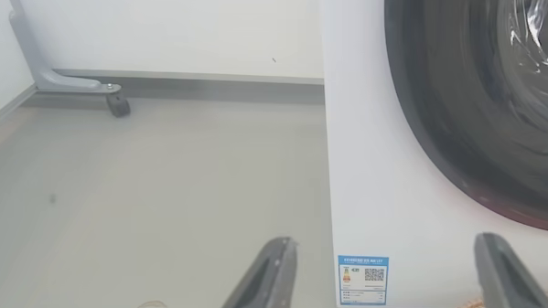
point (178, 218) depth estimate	92.1 cm
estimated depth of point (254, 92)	130.0 cm
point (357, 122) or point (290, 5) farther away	Point (290, 5)
